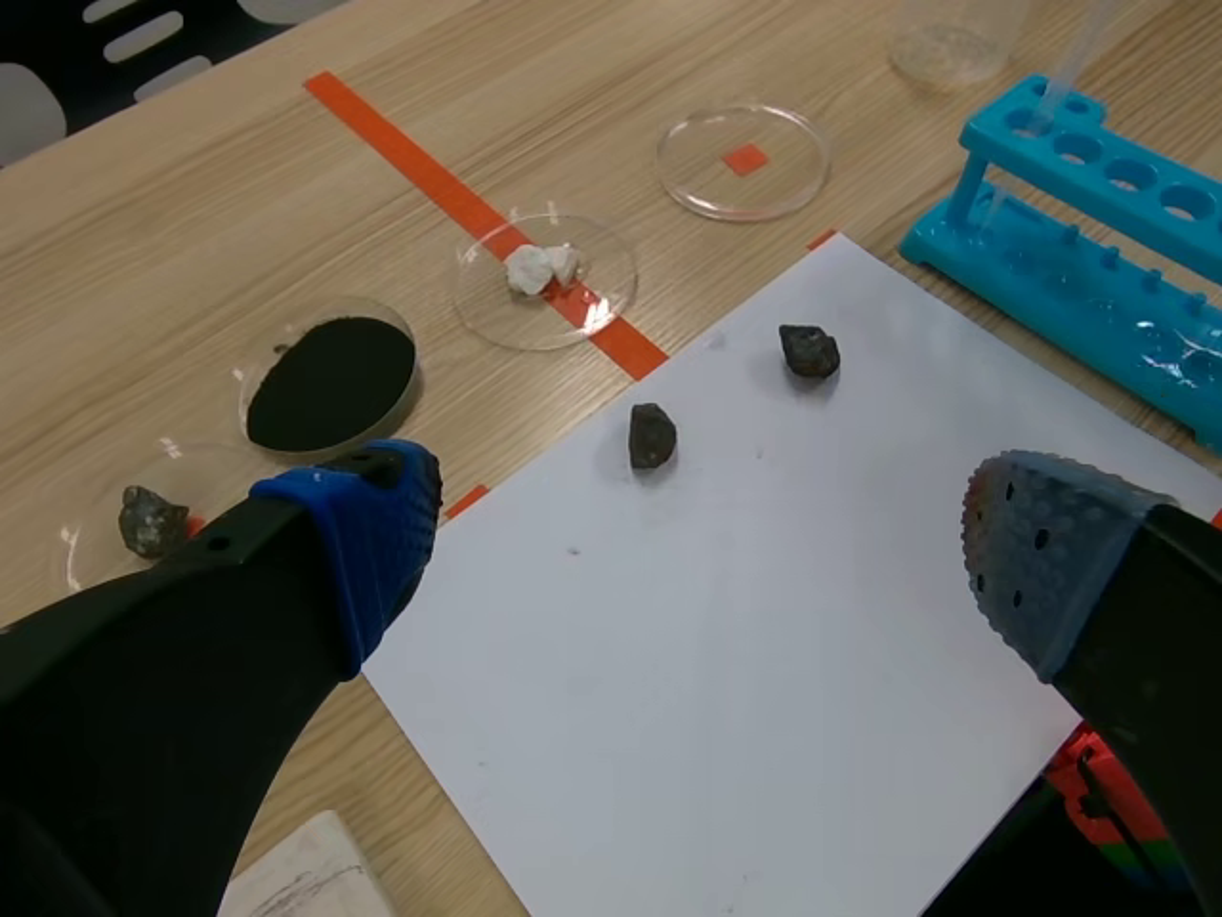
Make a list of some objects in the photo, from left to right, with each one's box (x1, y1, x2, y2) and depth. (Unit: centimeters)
- clear petri dish: [52, 439, 279, 592], 31.2 cm
- dark rock: [118, 485, 191, 560], 29.7 cm
- white block: [218, 812, 395, 917], 23.3 cm
- clear petri dish: [233, 296, 422, 464], 34.6 cm
- white paper sheet: [367, 237, 1222, 917], 27.5 cm
- clear petri dish: [453, 212, 638, 352], 36.7 cm
- white chunk: [504, 245, 554, 296], 36.1 cm
- white chunk: [546, 245, 580, 287], 36.3 cm
- dark rock: [628, 403, 678, 470], 30.3 cm
- clear petri dish: [657, 103, 831, 222], 40.7 cm
- dark rock: [779, 325, 840, 378], 31.9 cm
- blue test tube rack: [899, 76, 1222, 451], 31.3 cm

